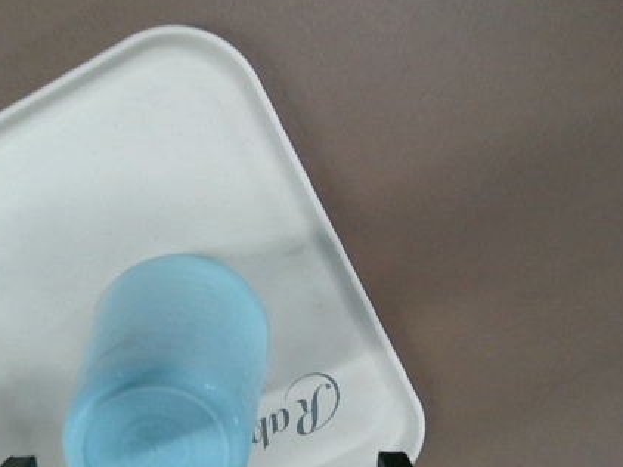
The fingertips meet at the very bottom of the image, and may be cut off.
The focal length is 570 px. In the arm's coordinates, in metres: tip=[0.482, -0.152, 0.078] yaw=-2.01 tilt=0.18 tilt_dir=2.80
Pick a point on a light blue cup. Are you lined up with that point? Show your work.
Light blue cup: pixel (164, 392)
Going straight down, the gripper lands at: (210, 465)
Error right in the image ≈ -0.011 m
Error up in the image ≈ 0.027 m
Image right, in the arm's axes = (cos(yaw), sin(yaw)) = (cos(-2.01), sin(-2.01)) = (-0.425, -0.905)
Image up, in the arm's axes = (-sin(yaw), cos(yaw)) = (0.905, -0.425)
Move = error right * image right + error up * image up = -0.011 * (-0.425, -0.905) + 0.027 * (0.905, -0.425) = (0.029, -0.002) m
Goal = tip + move = (0.482, -0.152) + (0.029, -0.002) = (0.511, -0.154) m
Length of the move = sqrt(0.029^2 + (-0.002)^2) = 0.029 m
Lined up (within 0.02 m)? 0.029 >= 0.02, so no
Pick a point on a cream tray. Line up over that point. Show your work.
Cream tray: pixel (140, 155)
Going straight down, the gripper lands at: (210, 465)
Error right in the image ≈ -0.028 m
Error up in the image ≈ 0.080 m
Image right, in the arm's axes = (cos(yaw), sin(yaw)) = (cos(-2.01), sin(-2.01)) = (-0.425, -0.905)
Image up, in the arm's axes = (-sin(yaw), cos(yaw)) = (0.905, -0.425)
Move = error right * image right + error up * image up = -0.028 * (-0.425, -0.905) + 0.080 * (0.905, -0.425) = (0.084, -0.009) m
Goal = tip + move = (0.482, -0.152) + (0.084, -0.009) = (0.566, -0.161) m
Length of the move = sqrt(0.084^2 + (-0.009)^2) = 0.084 m
Lined up before the move (within 0.02 m)? 0.084 >= 0.02, so no
